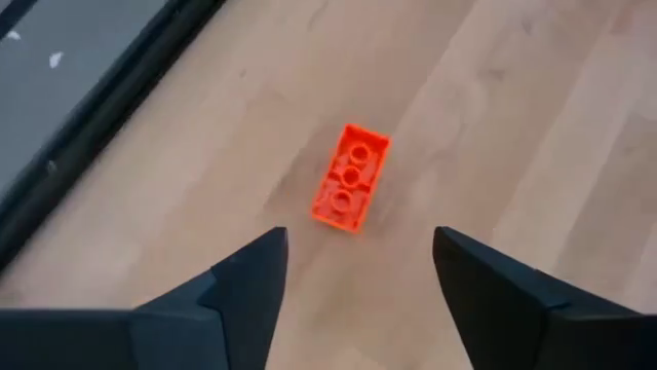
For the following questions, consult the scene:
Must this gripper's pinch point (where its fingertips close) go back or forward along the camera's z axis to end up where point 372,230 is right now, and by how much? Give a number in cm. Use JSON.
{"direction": "forward", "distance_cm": 10.8}

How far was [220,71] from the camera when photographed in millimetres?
232

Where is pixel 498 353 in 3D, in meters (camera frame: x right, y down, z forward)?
(0.037, 0.036, 0.073)

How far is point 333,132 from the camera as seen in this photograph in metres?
0.23

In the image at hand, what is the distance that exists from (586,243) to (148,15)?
0.33 metres

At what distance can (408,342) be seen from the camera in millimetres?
206

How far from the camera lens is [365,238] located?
21.6 cm

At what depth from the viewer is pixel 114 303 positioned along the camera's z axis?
0.665 ft

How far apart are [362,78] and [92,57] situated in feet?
0.59

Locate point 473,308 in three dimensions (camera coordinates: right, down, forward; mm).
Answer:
(35, 30, 82)

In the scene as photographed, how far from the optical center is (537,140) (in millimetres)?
233

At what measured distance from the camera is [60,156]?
0.659ft

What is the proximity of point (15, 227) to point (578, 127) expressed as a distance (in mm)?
375

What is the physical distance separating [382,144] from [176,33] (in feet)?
0.52

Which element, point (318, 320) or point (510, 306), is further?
point (318, 320)

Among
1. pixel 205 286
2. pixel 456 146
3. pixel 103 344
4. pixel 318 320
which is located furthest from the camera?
pixel 456 146

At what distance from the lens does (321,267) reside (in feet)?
0.70

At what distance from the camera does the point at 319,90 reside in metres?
0.23

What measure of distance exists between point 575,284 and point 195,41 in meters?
0.31

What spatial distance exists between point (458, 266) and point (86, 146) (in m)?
0.23

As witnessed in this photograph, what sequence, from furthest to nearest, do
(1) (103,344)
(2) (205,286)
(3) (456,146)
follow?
(3) (456,146) → (2) (205,286) → (1) (103,344)

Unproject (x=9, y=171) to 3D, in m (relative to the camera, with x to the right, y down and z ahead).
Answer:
(-0.193, -0.010, 0.197)

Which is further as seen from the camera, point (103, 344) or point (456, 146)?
point (456, 146)

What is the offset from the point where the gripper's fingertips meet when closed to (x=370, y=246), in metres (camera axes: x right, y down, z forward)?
(0.015, 0.018, 0.106)

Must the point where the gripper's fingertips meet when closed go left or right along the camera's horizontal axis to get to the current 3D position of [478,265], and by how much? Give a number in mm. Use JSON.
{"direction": "right", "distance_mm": 25}

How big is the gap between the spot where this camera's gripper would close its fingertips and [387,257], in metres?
0.11

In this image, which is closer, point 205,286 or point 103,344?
point 103,344
